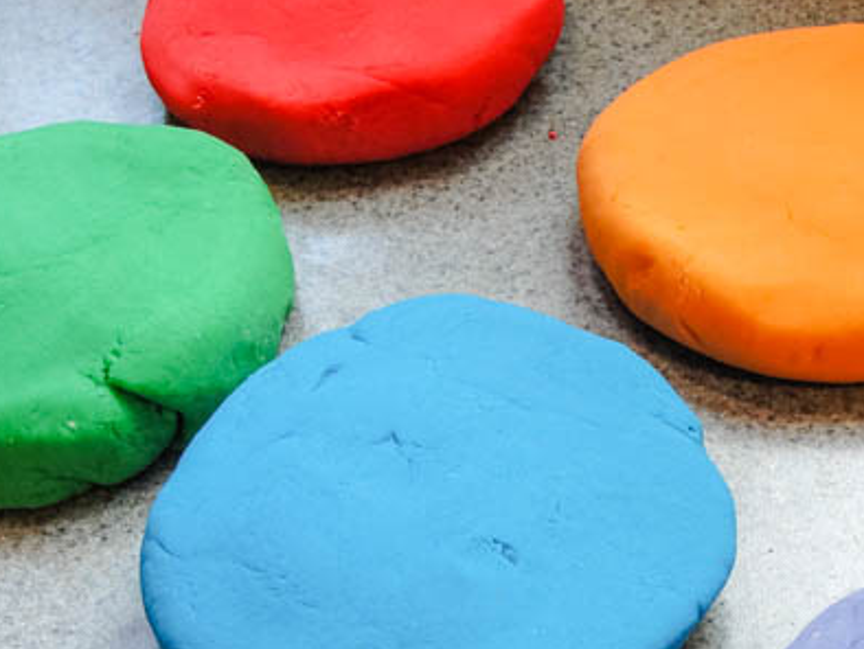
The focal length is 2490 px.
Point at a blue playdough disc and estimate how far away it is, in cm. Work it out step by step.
Location: (437, 542)
Opposite edges: (148, 604), (722, 481)
Apparent span = √((722 - 148)² + (604 - 481)²) = 587 px
True span ≈ 10.0 cm
Distance from the camera = focal length × true span / apparent span = 2490 × 10.0 / 587 = 42.4 cm
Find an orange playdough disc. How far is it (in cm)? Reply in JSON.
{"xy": [836, 200], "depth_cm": 48.1}
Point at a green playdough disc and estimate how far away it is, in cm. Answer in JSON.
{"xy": [42, 303], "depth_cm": 46.5}
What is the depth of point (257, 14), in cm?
53.2
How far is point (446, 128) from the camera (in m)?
0.52
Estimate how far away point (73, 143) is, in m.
0.50
